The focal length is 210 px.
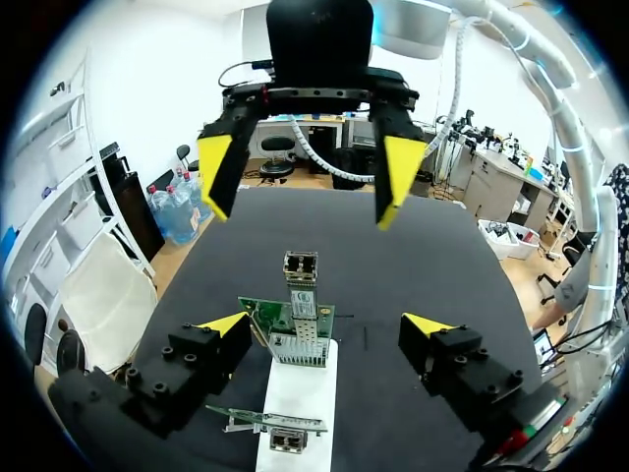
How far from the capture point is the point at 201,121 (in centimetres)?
200.1

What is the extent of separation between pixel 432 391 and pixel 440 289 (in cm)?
29.3

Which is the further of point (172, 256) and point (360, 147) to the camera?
point (360, 147)

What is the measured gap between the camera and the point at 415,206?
1.686 ft

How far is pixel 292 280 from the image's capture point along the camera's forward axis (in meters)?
0.114

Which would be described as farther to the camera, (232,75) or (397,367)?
(232,75)

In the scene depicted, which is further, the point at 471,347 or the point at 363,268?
the point at 363,268

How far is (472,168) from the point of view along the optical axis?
1.551 meters

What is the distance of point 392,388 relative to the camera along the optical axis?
0.645 feet

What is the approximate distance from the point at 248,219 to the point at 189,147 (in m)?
2.127

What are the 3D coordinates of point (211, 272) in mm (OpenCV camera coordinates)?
(-203, 58, 331)

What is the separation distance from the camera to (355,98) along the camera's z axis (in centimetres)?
11.6

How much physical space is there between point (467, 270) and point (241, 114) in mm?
437

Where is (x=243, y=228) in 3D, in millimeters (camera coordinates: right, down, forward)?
(-178, -26, 431)

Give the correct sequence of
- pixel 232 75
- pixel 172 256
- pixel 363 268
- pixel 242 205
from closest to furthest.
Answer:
pixel 363 268, pixel 242 205, pixel 172 256, pixel 232 75

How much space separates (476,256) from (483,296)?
11.4cm

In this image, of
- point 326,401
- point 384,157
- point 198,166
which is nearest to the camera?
point 384,157

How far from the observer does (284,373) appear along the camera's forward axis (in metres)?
0.207

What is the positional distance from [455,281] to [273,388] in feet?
1.129

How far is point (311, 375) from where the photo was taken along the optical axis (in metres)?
0.208

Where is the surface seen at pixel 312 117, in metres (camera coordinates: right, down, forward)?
(-0.132, -1.335, 1.963)

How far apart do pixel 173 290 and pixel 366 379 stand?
342mm

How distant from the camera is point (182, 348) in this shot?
6.1 centimetres
